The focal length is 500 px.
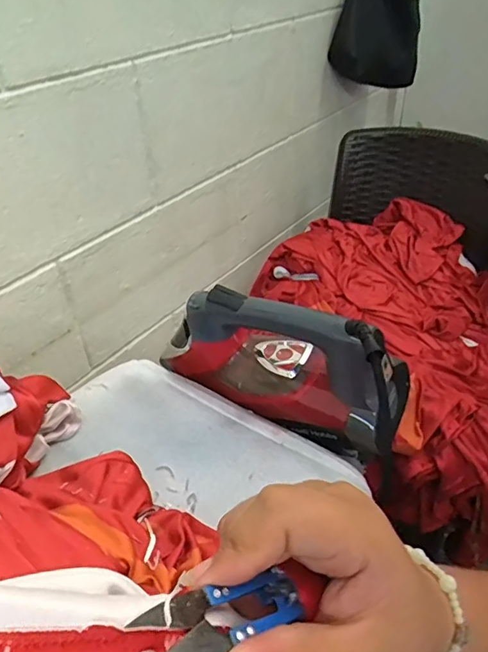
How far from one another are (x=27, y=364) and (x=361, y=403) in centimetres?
46.5

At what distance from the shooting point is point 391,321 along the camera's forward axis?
0.88 meters

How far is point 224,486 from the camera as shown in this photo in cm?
44.1

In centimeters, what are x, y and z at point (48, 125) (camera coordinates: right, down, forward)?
(-23.4, -23.9, 60.9)

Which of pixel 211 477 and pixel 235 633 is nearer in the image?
pixel 235 633

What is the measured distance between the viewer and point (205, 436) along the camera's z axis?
485mm

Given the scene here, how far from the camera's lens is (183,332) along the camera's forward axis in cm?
56.1

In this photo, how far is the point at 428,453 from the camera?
761 mm

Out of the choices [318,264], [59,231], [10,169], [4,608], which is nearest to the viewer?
[4,608]

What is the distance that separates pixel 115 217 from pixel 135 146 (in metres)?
0.10

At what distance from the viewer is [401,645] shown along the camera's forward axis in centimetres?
18.9

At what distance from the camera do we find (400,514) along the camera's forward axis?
0.83 m

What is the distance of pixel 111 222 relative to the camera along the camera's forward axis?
0.74 m

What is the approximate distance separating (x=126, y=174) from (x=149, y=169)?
0.136 feet

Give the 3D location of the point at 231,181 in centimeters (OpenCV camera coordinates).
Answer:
(-2.4, -26.6, 93.9)

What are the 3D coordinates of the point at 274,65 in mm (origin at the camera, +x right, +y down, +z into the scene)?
(55, -467, 919)

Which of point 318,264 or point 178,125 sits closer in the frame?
point 178,125

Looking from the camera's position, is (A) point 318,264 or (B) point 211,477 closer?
(B) point 211,477

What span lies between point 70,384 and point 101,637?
67.2 cm

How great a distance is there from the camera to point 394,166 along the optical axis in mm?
1042

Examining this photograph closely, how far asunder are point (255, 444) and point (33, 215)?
0.40m

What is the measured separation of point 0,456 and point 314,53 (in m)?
0.98

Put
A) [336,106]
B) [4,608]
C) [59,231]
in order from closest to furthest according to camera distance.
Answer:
[4,608] → [59,231] → [336,106]
